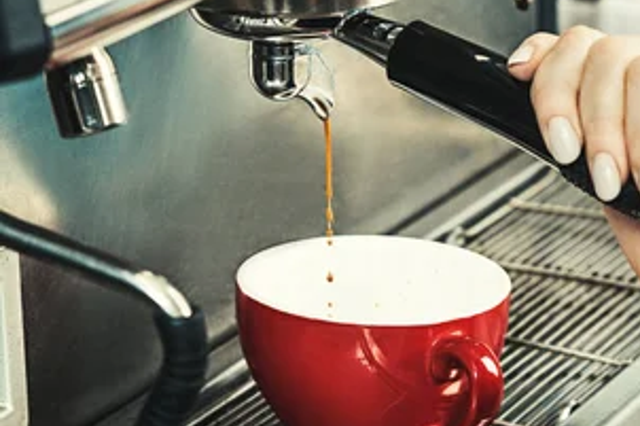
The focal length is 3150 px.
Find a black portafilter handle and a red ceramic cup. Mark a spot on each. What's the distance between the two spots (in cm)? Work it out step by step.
Black portafilter handle: at (513, 111), depth ≈ 108.9 cm
Red ceramic cup: at (376, 344), depth ≈ 113.0 cm
Difference across the image ≈ 9.4 cm
Depth difference = 113.0 - 108.9 = 4.1 cm
Straight-line distance = √(difference across the image² + depth difference²) = √(9.4² + 4.1²) = 10.3 cm
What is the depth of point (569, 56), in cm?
109.9
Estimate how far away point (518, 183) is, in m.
1.492
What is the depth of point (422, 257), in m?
1.223
